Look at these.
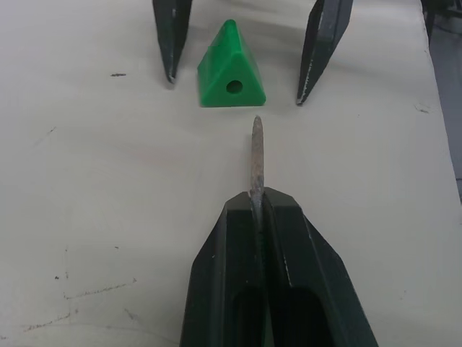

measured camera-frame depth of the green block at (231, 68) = 11.8cm
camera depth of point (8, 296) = 8.5cm
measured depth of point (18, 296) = 8.5cm
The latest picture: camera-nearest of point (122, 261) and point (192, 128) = point (122, 261)
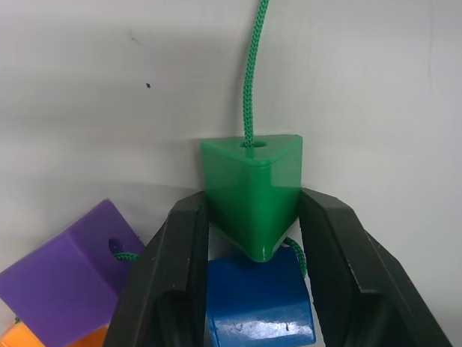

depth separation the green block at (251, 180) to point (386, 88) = 2.6cm
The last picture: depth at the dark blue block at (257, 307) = 8.7cm
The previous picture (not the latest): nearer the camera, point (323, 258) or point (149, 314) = point (323, 258)
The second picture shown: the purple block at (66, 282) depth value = 8.4cm
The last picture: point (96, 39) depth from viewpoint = 9.4cm
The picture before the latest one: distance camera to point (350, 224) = 10.2cm
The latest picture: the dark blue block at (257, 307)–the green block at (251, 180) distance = 4.0cm
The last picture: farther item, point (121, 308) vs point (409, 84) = point (409, 84)
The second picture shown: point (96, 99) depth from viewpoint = 9.8cm
